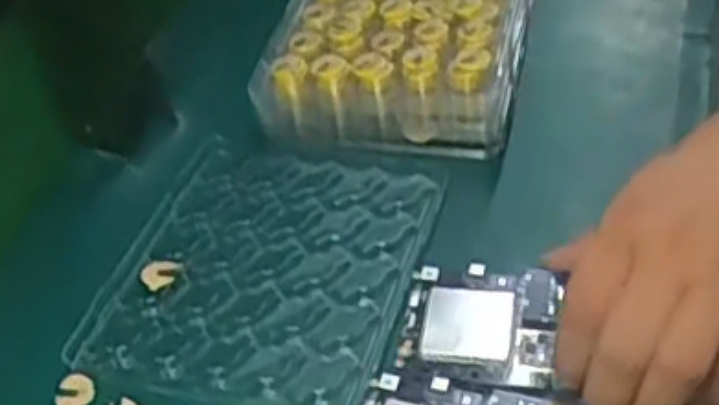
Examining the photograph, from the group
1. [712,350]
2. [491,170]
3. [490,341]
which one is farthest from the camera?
[491,170]

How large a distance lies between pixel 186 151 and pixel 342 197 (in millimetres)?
104

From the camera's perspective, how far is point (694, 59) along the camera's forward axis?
64.8cm

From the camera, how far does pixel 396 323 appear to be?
49.7 centimetres

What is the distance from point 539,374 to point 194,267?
0.595ft

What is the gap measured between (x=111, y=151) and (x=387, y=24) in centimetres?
17.4

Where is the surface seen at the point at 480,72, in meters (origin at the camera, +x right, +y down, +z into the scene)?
(0.065, -0.070, 0.565)

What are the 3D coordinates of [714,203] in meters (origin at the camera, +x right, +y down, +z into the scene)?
(0.143, 0.000, 0.420)

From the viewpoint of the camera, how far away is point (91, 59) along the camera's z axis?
0.577 metres

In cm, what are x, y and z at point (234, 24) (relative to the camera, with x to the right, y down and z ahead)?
(-12.2, -17.4, 103.9)

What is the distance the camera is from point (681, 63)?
644 millimetres

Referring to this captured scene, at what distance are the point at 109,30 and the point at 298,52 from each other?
0.107 metres

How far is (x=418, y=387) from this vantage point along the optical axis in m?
0.468

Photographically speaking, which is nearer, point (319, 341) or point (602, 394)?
point (602, 394)

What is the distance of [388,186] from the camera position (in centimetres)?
57.0

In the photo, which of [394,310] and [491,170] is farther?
[491,170]

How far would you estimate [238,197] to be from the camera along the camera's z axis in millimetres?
577

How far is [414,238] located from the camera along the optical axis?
538mm

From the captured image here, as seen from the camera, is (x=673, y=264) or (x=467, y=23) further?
(x=467, y=23)

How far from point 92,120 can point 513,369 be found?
0.276 meters

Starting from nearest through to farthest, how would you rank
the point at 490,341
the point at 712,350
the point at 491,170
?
1. the point at 712,350
2. the point at 490,341
3. the point at 491,170

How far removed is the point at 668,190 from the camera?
1.404 ft

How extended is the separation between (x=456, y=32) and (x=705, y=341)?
263mm
